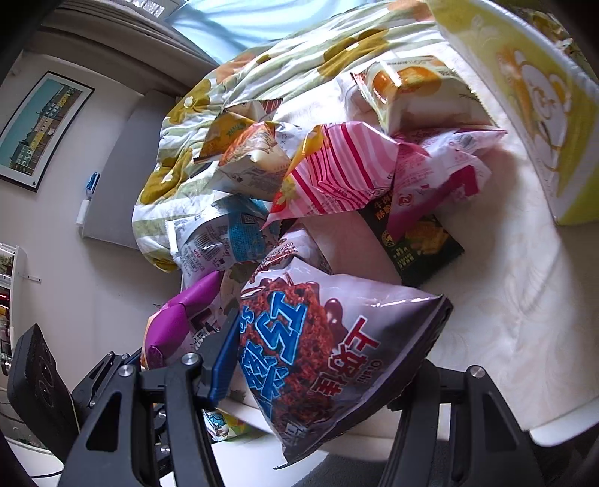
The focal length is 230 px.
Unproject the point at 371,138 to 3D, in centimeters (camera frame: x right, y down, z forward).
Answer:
(4.0, -6.7, 11.4)

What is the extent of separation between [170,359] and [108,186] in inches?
48.42

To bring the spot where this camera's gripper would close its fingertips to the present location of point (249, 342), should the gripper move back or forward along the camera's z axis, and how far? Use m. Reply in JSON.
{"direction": "back", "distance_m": 0.036}

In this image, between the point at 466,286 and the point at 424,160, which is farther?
the point at 466,286

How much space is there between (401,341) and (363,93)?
0.202 meters

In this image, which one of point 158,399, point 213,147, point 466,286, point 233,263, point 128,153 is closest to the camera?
point 158,399

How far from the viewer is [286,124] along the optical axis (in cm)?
21.2

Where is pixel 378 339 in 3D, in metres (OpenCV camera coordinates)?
(0.025, 0.026, 0.066)

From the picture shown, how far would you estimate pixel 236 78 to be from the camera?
83.8 centimetres

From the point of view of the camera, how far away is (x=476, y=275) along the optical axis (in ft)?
0.413

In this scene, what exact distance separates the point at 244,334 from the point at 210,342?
0.016m

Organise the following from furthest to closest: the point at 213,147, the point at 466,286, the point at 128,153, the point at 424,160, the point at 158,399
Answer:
the point at 128,153 → the point at 213,147 → the point at 466,286 → the point at 424,160 → the point at 158,399

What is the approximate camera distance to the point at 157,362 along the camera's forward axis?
12.3cm

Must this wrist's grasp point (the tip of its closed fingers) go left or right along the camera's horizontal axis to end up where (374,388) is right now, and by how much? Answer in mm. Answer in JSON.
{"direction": "right", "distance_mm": 24}

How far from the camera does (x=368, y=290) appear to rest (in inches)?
2.98

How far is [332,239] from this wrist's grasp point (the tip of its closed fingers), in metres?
0.096

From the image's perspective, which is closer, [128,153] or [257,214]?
[257,214]

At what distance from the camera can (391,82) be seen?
0.430 ft

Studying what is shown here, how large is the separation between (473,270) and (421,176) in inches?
3.01

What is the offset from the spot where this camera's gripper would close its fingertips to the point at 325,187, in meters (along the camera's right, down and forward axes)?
(0.014, -0.079, 0.009)

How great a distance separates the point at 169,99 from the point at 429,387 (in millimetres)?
1808

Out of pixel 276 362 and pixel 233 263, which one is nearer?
pixel 276 362

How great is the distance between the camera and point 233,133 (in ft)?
0.852

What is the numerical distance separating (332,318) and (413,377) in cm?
4.0

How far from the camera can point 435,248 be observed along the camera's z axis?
14.4 centimetres

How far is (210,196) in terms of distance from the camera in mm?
746

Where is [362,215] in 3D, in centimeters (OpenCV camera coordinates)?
(5.2, -3.4, 18.6)
